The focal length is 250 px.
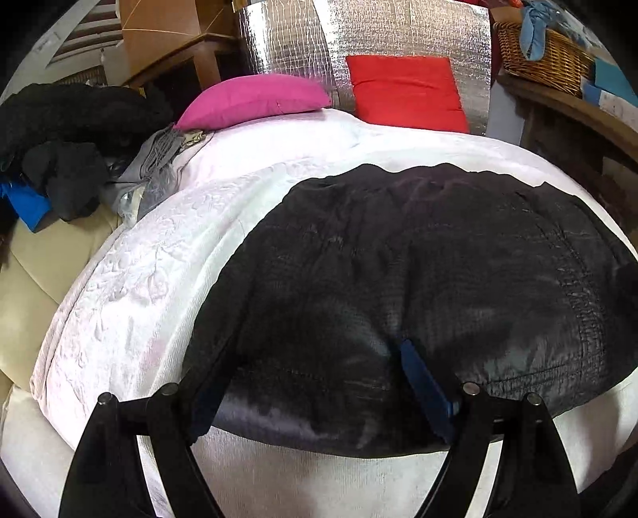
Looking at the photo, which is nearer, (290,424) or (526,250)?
(290,424)

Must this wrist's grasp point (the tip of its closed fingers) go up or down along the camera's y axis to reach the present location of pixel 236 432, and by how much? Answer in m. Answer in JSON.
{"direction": "down", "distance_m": 0.054}

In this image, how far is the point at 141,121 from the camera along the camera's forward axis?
16.34 inches

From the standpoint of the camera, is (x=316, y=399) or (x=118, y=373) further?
(x=118, y=373)

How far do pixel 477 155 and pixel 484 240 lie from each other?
0.42 metres

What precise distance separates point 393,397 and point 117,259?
1.603 feet

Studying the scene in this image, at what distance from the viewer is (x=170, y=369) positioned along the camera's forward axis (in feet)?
0.55

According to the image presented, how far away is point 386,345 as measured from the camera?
117 mm

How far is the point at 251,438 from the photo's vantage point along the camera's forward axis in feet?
0.36

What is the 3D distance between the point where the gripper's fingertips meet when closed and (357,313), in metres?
0.03

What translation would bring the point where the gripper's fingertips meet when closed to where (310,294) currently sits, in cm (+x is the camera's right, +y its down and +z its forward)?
(-0.5, -2.3, 1.6)

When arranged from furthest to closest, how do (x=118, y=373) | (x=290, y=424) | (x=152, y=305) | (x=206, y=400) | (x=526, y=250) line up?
(x=152, y=305) → (x=118, y=373) → (x=526, y=250) → (x=290, y=424) → (x=206, y=400)

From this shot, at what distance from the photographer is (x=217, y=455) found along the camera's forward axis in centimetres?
12.7

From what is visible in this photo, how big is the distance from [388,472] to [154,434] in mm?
136

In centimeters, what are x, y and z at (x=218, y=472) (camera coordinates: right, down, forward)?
(-7.0, 13.9, 11.8)

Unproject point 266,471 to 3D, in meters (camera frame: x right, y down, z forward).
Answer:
(-0.034, 0.130, 0.119)

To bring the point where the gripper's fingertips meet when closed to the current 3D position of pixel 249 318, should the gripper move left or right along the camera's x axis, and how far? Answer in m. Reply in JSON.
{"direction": "left", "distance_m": 0.040}

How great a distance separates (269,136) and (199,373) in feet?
1.85

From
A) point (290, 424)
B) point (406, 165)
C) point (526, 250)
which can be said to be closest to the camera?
point (290, 424)

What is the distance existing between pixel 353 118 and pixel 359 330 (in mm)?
637

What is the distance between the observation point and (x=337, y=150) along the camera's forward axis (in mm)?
487

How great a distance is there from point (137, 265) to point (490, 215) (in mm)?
455

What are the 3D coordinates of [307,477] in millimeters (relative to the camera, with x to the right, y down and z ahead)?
(-7, 129, 115)

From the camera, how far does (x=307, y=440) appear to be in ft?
0.32

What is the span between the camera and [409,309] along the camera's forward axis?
0.12 m

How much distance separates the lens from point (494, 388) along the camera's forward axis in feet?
0.27

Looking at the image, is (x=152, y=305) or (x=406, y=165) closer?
(x=152, y=305)
